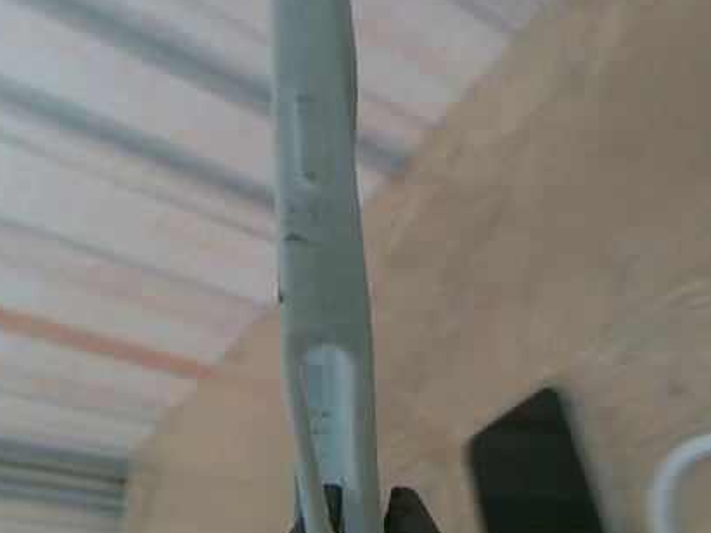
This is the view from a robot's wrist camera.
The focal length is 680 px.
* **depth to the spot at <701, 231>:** 280 mm.
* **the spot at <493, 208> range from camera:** 401 mm.
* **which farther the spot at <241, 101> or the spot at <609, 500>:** The spot at <241, 101>.
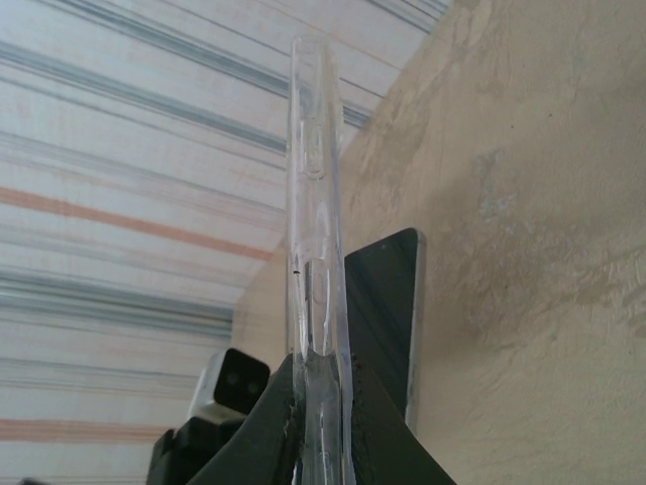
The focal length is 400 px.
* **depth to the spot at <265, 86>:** 458 mm.
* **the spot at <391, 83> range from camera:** 457 mm.
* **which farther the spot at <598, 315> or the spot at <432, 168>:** The spot at <432, 168>.
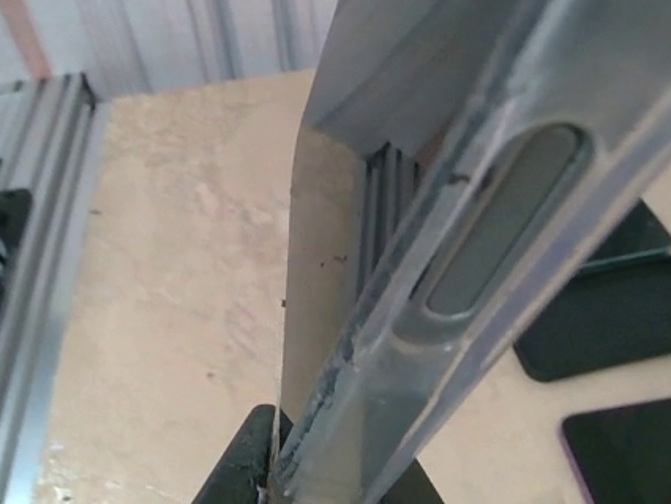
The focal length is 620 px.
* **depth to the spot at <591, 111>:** 46 mm.
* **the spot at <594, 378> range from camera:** 408 mm.
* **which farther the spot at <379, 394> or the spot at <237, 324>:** The spot at <237, 324>.
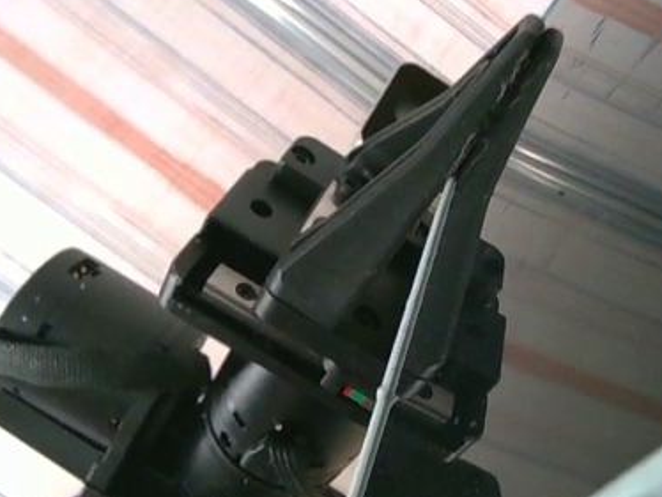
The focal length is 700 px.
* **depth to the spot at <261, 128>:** 885 mm.
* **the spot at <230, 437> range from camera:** 222 mm.
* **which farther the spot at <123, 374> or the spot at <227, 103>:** The spot at <227, 103>.
